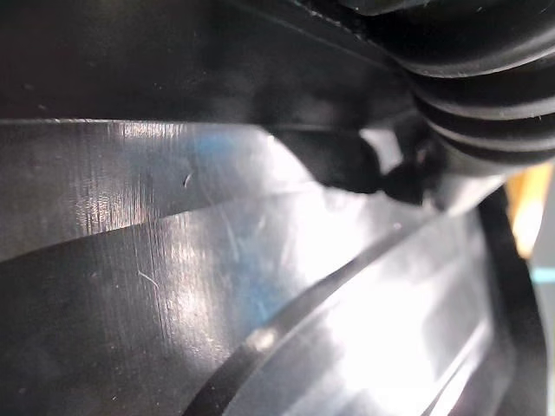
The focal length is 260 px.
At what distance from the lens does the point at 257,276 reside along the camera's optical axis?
8.3cm

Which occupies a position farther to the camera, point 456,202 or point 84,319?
point 456,202

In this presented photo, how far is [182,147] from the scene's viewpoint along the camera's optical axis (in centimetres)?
7.5

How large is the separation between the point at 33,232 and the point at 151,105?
0.125 feet

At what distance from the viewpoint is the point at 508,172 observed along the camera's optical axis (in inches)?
3.08

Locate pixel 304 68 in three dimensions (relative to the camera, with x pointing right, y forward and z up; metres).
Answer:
(0.005, 0.064, 0.036)

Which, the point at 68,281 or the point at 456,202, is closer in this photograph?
the point at 68,281

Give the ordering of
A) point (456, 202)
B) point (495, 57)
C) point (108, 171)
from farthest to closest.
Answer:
point (456, 202)
point (108, 171)
point (495, 57)

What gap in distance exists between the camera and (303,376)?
0.274 ft

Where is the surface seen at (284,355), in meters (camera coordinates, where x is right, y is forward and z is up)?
(0.000, 0.082, -0.043)

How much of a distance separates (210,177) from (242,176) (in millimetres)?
10

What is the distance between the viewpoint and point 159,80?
5.8cm

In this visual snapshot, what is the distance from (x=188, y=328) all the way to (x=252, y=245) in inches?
1.14

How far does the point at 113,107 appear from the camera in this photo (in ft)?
0.205

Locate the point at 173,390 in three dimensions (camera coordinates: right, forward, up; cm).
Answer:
(-2.8, 6.4, -4.2)

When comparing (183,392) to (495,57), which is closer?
(495,57)

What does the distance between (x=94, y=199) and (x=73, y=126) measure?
0.70 inches

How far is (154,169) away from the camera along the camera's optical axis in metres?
0.070

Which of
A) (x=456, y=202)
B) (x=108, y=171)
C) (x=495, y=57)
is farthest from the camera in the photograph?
(x=456, y=202)

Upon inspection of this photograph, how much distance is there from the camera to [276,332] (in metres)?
0.083

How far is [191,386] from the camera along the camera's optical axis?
0.067m

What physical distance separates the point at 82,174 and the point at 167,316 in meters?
0.040
